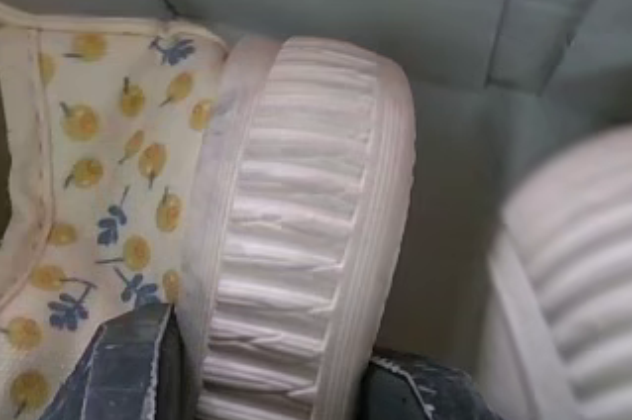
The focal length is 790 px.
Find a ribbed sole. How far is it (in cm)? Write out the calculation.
Pixel: (304, 179)
Endpoints: (181, 323), (365, 364)
Size in pixels = √((365 − 181)² + (364 − 323)²) = 189 px
Real size ≈ 2.2 cm
Depth = focal length × real size ÷ size in pixels = 790 × 2.2 ÷ 189 = 9.2 cm
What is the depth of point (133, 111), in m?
0.117
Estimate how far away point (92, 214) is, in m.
0.117
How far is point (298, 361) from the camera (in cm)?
9.0
